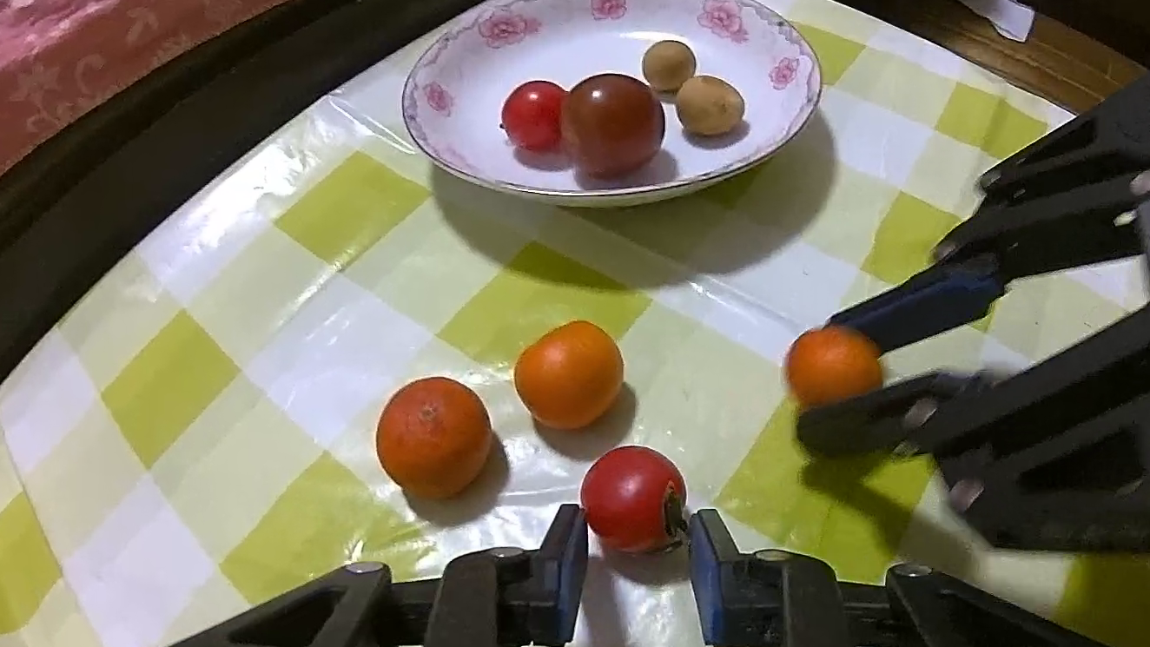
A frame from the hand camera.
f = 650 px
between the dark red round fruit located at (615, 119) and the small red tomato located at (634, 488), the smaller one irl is the small red tomato.
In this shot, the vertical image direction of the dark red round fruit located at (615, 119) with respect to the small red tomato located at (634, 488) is up.
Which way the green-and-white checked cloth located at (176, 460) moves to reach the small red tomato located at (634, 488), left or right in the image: right.
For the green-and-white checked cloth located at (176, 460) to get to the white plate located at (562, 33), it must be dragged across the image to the right.
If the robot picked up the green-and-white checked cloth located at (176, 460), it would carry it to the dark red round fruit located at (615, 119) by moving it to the right in the frame.
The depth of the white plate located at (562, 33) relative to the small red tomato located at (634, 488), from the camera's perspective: farther.
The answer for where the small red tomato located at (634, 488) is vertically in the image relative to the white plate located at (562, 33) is down.
